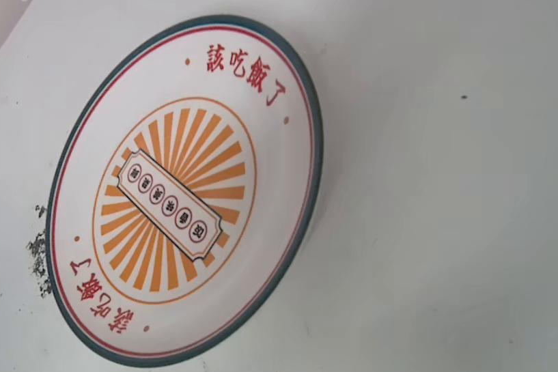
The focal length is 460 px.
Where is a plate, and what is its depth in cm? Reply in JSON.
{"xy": [185, 186], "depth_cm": 25.1}
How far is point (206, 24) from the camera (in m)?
0.256
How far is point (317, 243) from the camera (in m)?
0.206
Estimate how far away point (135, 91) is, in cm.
28.3
